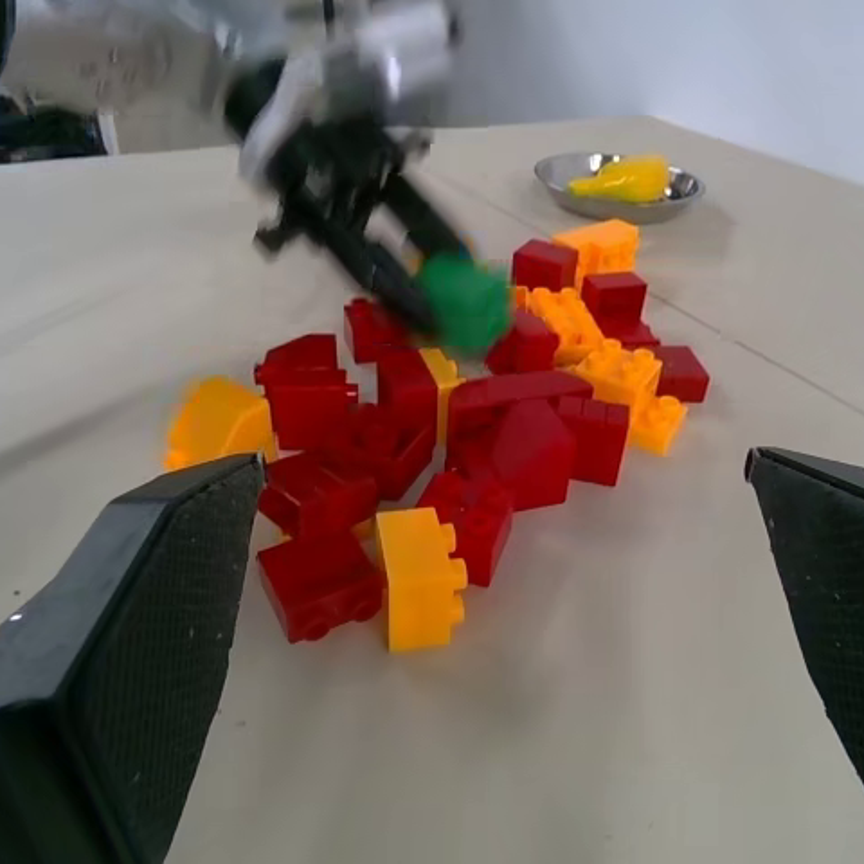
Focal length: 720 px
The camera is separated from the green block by 12in.
